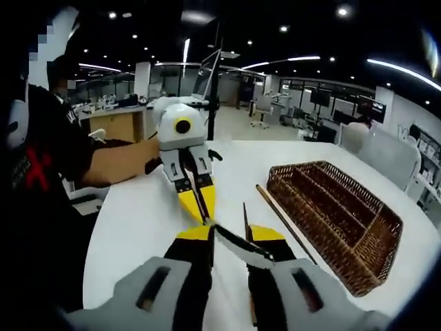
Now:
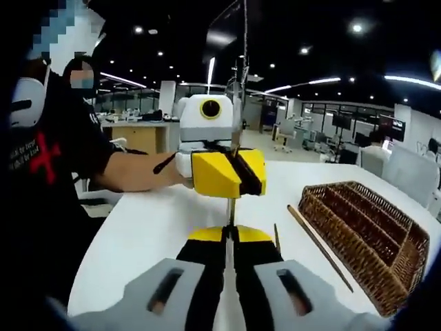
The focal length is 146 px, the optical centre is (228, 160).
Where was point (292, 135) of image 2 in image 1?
[269, 111]
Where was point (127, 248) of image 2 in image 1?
[121, 236]
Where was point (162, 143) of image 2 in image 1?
[139, 126]
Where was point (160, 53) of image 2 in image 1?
[134, 36]
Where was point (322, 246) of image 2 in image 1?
[287, 223]
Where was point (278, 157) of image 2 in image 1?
[254, 134]
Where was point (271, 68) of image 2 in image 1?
[249, 45]
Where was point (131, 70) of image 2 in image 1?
[105, 56]
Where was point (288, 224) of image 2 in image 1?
[256, 203]
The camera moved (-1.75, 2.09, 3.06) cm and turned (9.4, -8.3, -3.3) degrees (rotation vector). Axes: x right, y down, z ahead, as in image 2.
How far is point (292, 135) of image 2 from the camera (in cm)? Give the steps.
Match in image 1: (269, 111)
Lens distortion: too large to triangulate
Depth by eye ~ 403.8 cm
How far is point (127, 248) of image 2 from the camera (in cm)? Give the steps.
Match in image 1: (121, 236)
Lens distortion: too large to triangulate
Depth by eye ~ 14.0 cm
